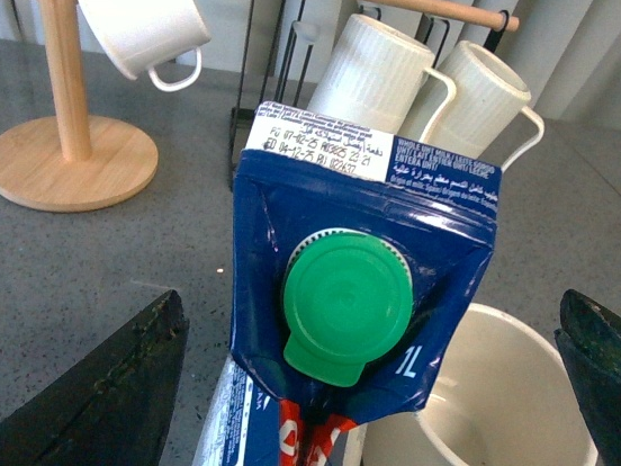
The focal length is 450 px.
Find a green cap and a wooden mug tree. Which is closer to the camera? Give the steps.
Green cap: at (348, 288), depth ≈ 10.4 cm
Wooden mug tree: at (72, 161), depth ≈ 36.6 cm
Depths: 10.4 < 36.6
Closer: green cap
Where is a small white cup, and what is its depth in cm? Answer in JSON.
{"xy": [377, 69], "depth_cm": 33.3}
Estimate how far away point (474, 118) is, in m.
0.356
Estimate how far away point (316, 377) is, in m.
0.107
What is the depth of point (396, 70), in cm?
33.3
